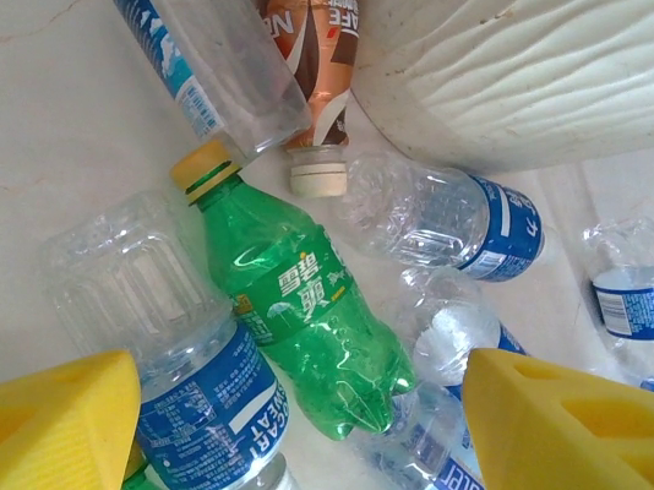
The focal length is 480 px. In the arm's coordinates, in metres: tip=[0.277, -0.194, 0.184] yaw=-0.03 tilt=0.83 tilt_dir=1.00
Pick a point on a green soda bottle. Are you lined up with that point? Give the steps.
Green soda bottle: at (273, 260)
Spot straight below the gripper: (160, 343)
Gap right in the image ≈ 0.050 m
Gap up in the image ≈ 0.035 m
Image right, in the arm's axes = (cos(yaw), sin(yaw)) = (cos(-0.03), sin(-0.03)) = (1.000, -0.030)
Image up, in the arm's axes = (-sin(yaw), cos(yaw)) = (0.030, 1.000)
Move = gap right × image right + gap up × image up = 0.050 × (1.000, -0.030) + 0.035 × (0.030, 1.000) = (0.051, 0.034) m
Goal = tip + move = (0.277, -0.194) + (0.051, 0.034) = (0.328, -0.160) m
Distance to move = √(0.051² + 0.034²) = 0.061 m
Lined up (within 0.02 m)? 0.061 ≥ 0.02, so no
